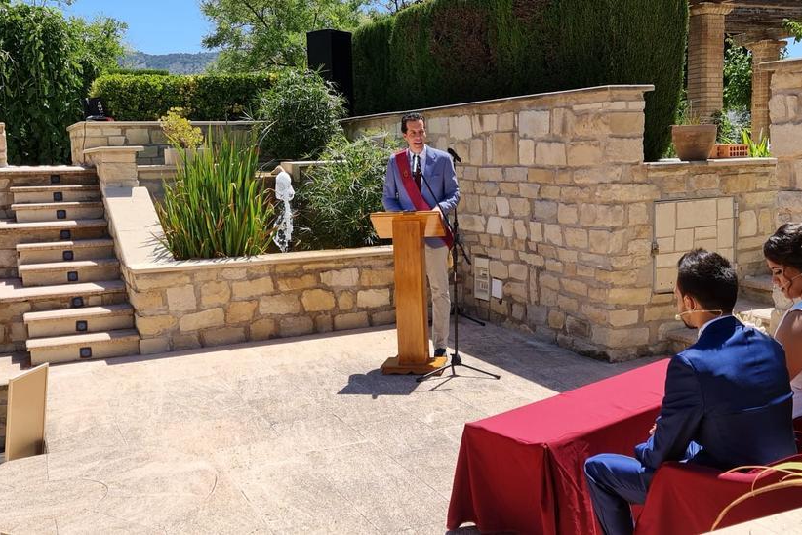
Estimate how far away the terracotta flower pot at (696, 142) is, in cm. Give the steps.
Endpoints: (671, 142), (716, 142)
True size ≈ 36.5 cm
Apparent size = 716 - 671 = 45 px
Focal length ≈ 900 px
Depth = focal length · true size / apparent size = 900 · 36.5 / 45 = 730.0 cm
